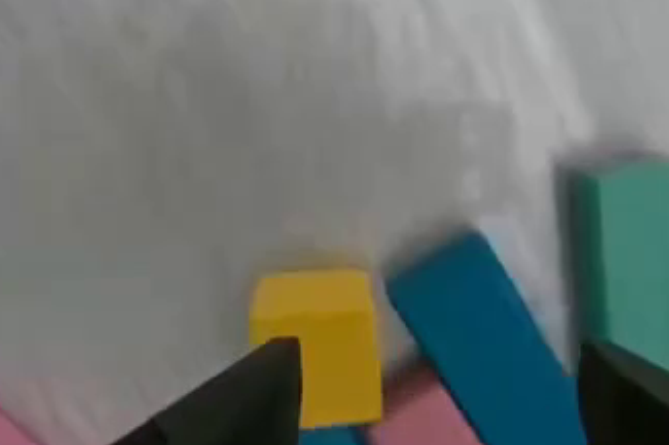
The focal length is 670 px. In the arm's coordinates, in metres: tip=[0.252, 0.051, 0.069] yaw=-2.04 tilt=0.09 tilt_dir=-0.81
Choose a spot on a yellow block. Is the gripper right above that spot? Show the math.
Yellow block: at (313, 307)
Where the gripper would land: (411, 239)
Gap right in the image ≈ -0.025 m
Gap up in the image ≈ -0.010 m
Image right, in the arm's axes = (cos(yaw), sin(yaw)) = (cos(-2.04), sin(-2.04)) = (-0.452, -0.892)
Image up, in the arm's axes = (-sin(yaw), cos(yaw)) = (0.892, -0.452)
Move = gap right × image right + gap up × image up = -0.025 × (-0.452, -0.892) + (-0.010) × (0.892, -0.452) = (0.002, 0.027) m
New position = tip + move = (0.252, 0.051) + (0.002, 0.027) = (0.254, 0.078) m
Distance to move = √(0.002² + 0.027²) = 0.027 m
Lined up (within 0.02 m)? 0.027 ≥ 0.02, so no
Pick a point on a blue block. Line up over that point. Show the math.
Blue block: at (455, 297)
Where the gripper would land: (411, 239)
Gap right in the image ≈ 0.012 m
Gap up in the image ≈ -0.013 m
Image right, in the arm's axes = (cos(yaw), sin(yaw)) = (cos(-2.04), sin(-2.04)) = (-0.452, -0.892)
Image up, in the arm's axes = (-sin(yaw), cos(yaw)) = (0.892, -0.452)
Move = gap right × image right + gap up × image up = 0.012 × (-0.452, -0.892) + (-0.013) × (0.892, -0.452) = (-0.017, -0.005) m
New position = tip + move = (0.252, 0.051) + (-0.017, -0.005) = (0.235, 0.046) m
Distance to move = √((-0.017)² + (-0.005)²) = 0.018 m
Lined up already (within 0.02 m)? 0.018 < 0.02, so yes
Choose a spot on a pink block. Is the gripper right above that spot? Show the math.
Pink block: at (425, 441)
Where the gripper would land: (411, 239)
Gap right in the image ≈ 0.004 m
Gap up in the image ≈ -0.055 m
Image right, in the arm's axes = (cos(yaw), sin(yaw)) = (cos(-2.04), sin(-2.04)) = (-0.452, -0.892)
Image up, in the arm's axes = (-sin(yaw), cos(yaw)) = (0.892, -0.452)
Move = gap right × image right + gap up × image up = 0.004 × (-0.452, -0.892) + (-0.055) × (0.892, -0.452) = (-0.051, 0.021) m
New position = tip + move = (0.252, 0.051) + (-0.051, 0.021) = (0.201, 0.072) m
Distance to move = √((-0.051)² + 0.021²) = 0.055 m
Lined up (within 0.02 m)? 0.055 ≥ 0.02, so no
